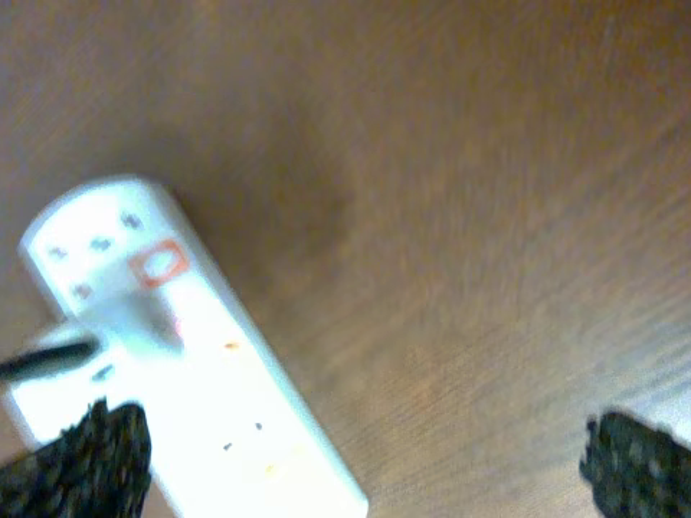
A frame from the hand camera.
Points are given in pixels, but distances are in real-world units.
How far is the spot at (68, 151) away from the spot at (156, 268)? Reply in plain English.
That's roughly 9.6 cm.
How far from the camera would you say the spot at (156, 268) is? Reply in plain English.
The spot at (156, 268) sits about 21.1 cm away.
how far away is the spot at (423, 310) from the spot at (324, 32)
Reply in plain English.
Estimated: 13.6 cm.
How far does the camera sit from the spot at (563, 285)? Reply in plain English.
Looks like 18.9 cm.
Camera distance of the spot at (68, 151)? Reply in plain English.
25.2 cm or so.
